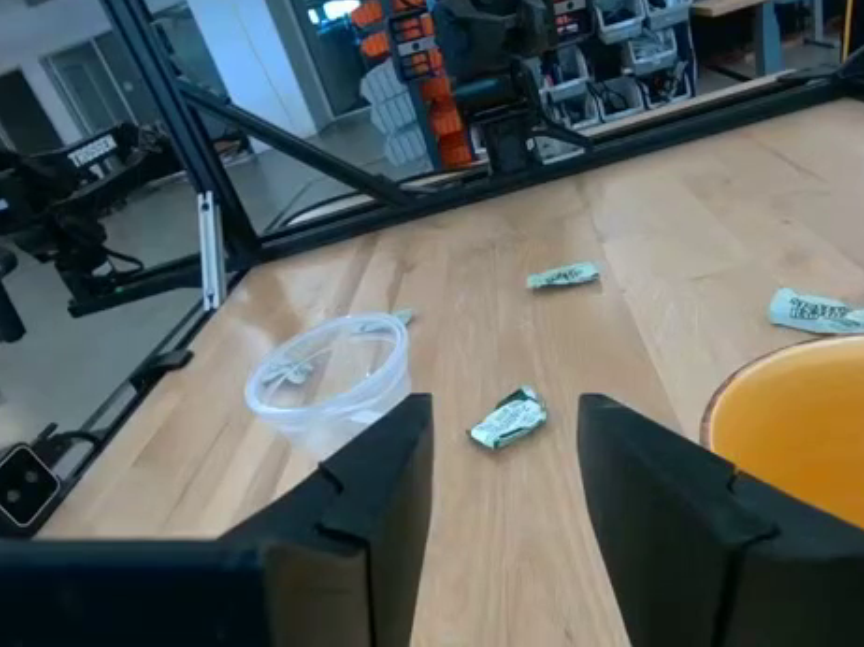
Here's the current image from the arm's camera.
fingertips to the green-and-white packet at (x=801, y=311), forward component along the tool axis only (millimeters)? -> about 232 mm
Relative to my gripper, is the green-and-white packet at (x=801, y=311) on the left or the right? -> right
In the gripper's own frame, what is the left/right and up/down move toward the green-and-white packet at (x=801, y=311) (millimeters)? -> right: 196 mm / down: 66 mm
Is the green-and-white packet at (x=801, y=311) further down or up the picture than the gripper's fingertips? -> up
